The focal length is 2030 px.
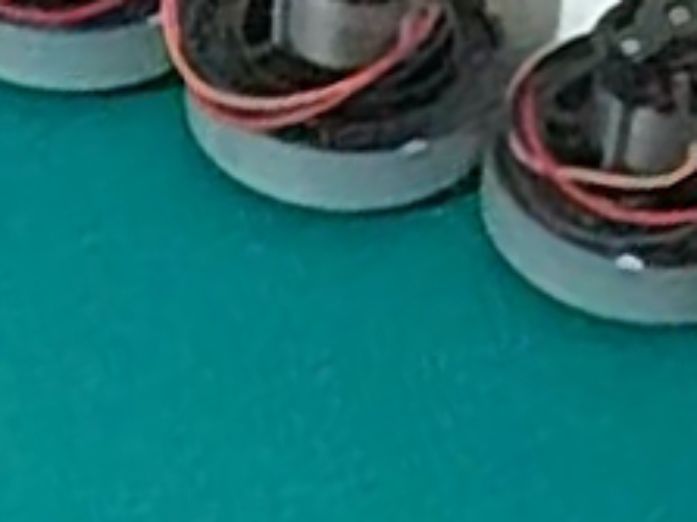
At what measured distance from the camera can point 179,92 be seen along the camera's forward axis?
0.828 metres

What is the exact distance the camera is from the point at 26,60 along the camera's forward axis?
0.831m

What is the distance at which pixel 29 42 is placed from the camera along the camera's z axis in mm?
830

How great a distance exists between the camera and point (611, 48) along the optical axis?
0.732 m

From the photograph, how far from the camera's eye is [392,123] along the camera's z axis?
78.7 centimetres

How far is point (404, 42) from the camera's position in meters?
0.777

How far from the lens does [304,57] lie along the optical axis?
0.802 meters
